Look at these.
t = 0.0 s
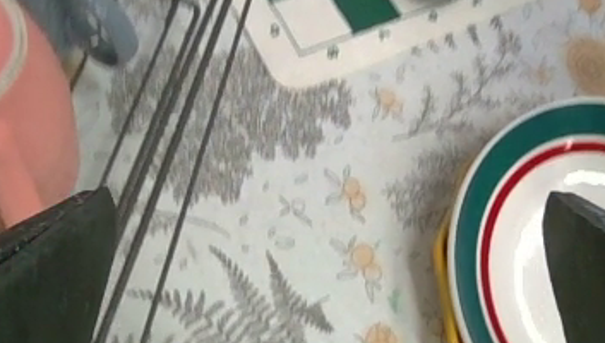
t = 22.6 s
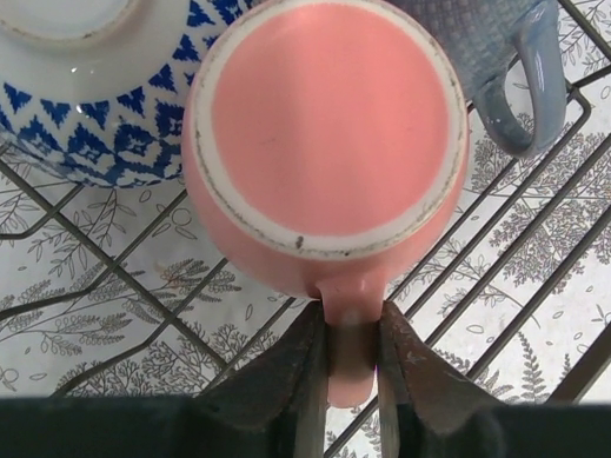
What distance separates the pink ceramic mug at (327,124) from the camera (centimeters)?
10.5 centimeters
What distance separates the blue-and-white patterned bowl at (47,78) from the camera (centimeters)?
16.1 centimeters
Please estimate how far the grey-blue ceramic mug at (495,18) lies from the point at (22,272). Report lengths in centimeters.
20.9 centimeters
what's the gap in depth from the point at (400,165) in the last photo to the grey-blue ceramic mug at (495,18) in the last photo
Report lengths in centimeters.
3.1 centimeters
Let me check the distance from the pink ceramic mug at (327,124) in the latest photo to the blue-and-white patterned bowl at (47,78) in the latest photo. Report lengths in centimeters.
10.2 centimeters
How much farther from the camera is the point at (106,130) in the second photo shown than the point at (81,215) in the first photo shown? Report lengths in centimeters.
3.8 centimeters
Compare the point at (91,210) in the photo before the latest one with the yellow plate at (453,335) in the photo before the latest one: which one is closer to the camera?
the point at (91,210) in the photo before the latest one
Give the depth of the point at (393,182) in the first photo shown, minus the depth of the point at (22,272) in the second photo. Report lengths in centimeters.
17.5 centimeters
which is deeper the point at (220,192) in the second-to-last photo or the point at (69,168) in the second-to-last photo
the point at (220,192) in the second-to-last photo
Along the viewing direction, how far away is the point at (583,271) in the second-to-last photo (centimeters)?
12.4 centimeters
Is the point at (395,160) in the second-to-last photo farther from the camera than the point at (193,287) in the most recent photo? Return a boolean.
true
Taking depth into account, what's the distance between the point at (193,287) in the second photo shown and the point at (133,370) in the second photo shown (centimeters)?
4.4 centimeters
